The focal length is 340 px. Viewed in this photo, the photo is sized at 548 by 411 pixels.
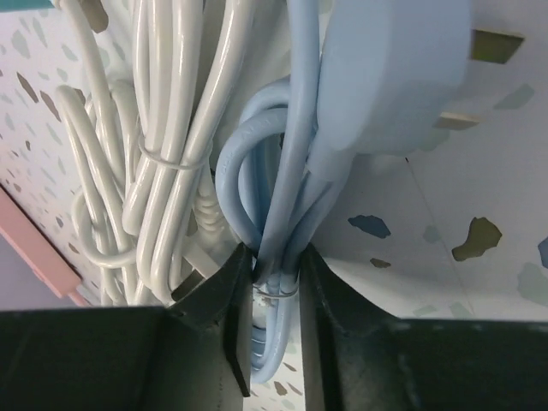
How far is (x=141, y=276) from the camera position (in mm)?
157

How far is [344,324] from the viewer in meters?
0.062

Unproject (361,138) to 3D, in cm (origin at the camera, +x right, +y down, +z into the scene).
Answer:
(1.9, -1.7, 7.7)

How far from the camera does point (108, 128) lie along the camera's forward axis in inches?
5.75

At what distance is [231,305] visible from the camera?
0.270 feet

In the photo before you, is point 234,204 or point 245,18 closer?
point 245,18

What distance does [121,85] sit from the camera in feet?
0.477

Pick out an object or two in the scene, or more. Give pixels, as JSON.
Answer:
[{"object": "blue cable", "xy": [287, 198]}]

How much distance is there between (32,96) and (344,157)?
0.234m

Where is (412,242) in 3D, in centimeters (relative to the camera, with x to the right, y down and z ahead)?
(4.7, 1.2, 12.1)

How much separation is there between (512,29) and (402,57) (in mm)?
33

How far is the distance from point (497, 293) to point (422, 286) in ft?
0.081

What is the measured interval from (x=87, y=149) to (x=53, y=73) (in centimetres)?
8.1

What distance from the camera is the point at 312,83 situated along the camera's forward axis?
0.291ft

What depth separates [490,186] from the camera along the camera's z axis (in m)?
0.096

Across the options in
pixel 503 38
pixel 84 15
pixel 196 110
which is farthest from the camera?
pixel 84 15

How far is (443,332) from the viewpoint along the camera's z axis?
0.107 ft
